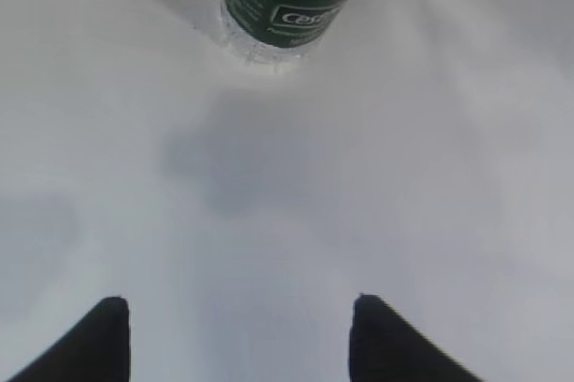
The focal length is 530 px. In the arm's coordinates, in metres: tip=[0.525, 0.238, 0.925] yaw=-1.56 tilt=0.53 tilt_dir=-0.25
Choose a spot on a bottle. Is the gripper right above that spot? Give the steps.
Bottle: pixel (281, 0)
Where the gripper would land: (195, 302)
Gap right in the picture ~ 0.024 m
Gap up in the picture ~ 0.114 m
Picture right, in the arm's axes = (cos(yaw), sin(yaw)) = (cos(-1.56), sin(-1.56)) = (0.011, -1.000)
Picture up, in the arm's axes = (-sin(yaw), cos(yaw)) = (1.000, 0.011)
Move = gap right * picture right + gap up * picture up = 0.024 * (0.011, -1.000) + 0.114 * (1.000, 0.011) = (0.114, -0.023) m
Target = tip + move = (0.525, 0.238) + (0.114, -0.023) = (0.639, 0.215) m
Distance to move = sqrt(0.114**2 + (-0.023)**2) = 0.116 m
Lined up (within 0.02 m)? 0.116 >= 0.02, so no
